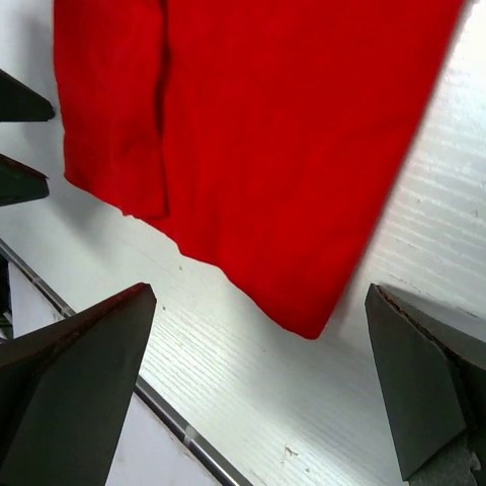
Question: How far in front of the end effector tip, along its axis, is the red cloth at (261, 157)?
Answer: 54 millimeters.

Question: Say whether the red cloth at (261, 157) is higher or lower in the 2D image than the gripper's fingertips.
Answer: Higher.

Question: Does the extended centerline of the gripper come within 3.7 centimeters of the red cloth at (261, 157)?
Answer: Yes.

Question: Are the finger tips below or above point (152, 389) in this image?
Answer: Above.

